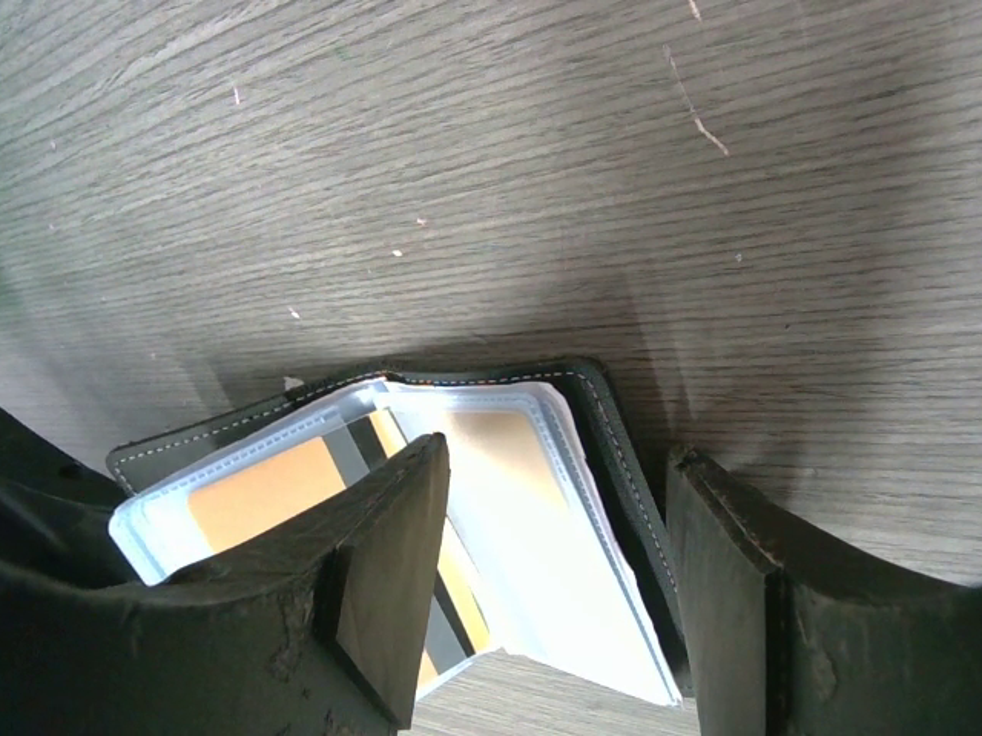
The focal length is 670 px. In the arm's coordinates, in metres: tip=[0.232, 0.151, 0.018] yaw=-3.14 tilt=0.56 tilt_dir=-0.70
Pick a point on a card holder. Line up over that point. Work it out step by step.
Card holder: at (152, 459)
Where the gripper would land: (553, 456)
Gap right in the image ≈ -0.115 m
Gap up in the image ≈ -0.023 m
Image right, in the arm's axes = (cos(yaw), sin(yaw)) = (cos(-3.14), sin(-3.14)) = (-1.000, -0.002)
Image up, in the arm's axes = (-sin(yaw), cos(yaw)) = (0.002, -1.000)
Move = gap right × image right + gap up × image up = -0.115 × (-1.000, -0.002) + (-0.023) × (0.002, -1.000) = (0.115, 0.023) m
New position = tip + move = (0.232, 0.151) + (0.115, 0.023) = (0.347, 0.174) m
Length of the move = √(0.115² + 0.023²) = 0.117 m
Lined up already (within 0.02 m)? 0.117 ≥ 0.02, so no
